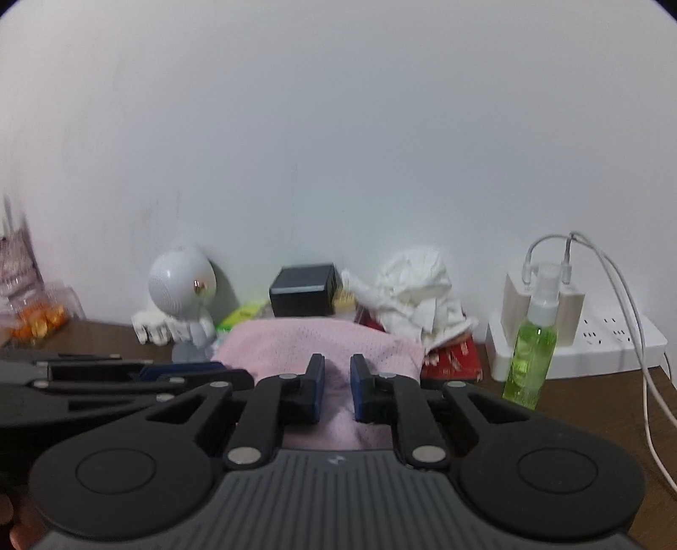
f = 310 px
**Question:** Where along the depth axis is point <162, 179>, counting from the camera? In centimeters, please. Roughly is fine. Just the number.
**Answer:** 33

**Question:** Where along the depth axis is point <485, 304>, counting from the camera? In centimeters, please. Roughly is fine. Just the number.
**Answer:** 29

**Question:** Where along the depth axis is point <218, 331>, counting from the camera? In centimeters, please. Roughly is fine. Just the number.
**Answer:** 32

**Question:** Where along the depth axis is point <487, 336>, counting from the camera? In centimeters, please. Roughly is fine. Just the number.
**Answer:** 30

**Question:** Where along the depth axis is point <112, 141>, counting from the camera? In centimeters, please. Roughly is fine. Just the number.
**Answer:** 32

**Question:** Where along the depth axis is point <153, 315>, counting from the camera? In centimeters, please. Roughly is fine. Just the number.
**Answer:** 41

